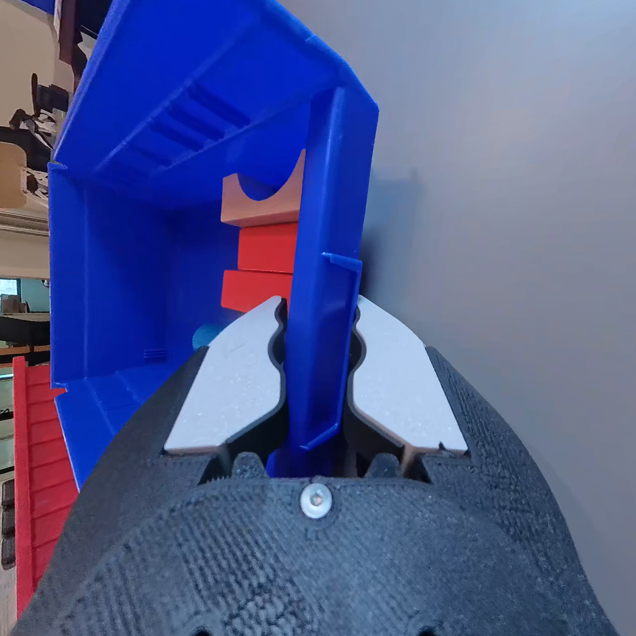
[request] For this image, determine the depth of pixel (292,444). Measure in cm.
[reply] 11.0 cm
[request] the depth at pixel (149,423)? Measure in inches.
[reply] 2.7 in
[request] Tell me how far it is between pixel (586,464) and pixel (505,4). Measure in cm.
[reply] 16.9 cm
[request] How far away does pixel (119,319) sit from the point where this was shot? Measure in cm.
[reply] 28.9 cm
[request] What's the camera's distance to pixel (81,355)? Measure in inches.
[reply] 10.7 in
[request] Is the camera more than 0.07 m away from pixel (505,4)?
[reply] yes
